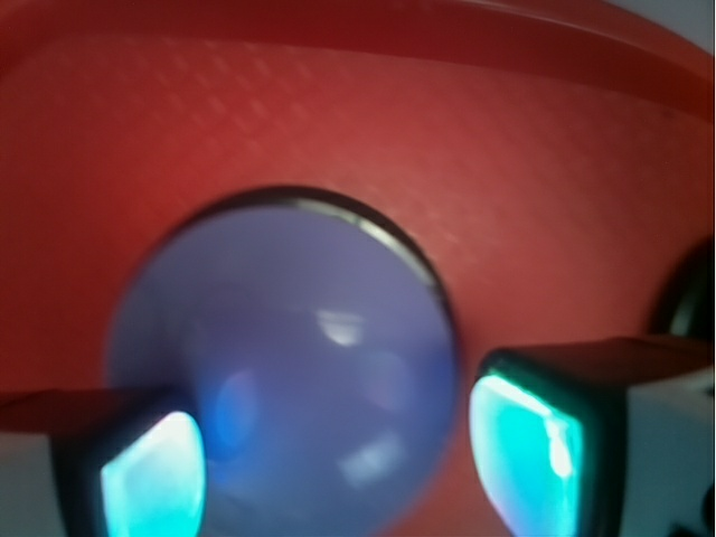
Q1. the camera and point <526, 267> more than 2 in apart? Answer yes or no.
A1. Yes

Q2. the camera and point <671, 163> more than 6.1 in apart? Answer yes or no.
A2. No

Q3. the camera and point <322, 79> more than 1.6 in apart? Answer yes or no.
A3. Yes

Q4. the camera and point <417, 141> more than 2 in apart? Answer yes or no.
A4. Yes

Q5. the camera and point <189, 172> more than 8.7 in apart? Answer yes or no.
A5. No

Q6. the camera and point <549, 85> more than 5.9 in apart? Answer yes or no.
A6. No

